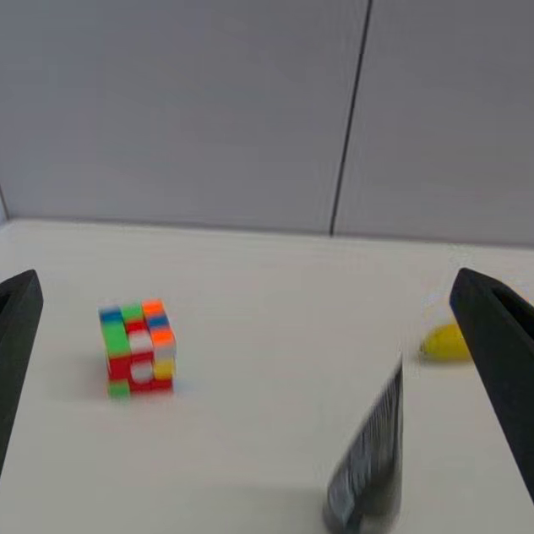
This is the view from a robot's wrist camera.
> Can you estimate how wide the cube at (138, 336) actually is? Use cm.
To fit around the cube at (138, 336), the fingers should spread 5.5 centimetres.
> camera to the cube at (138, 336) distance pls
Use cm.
The cube at (138, 336) appears at a camera distance of 44.4 centimetres.
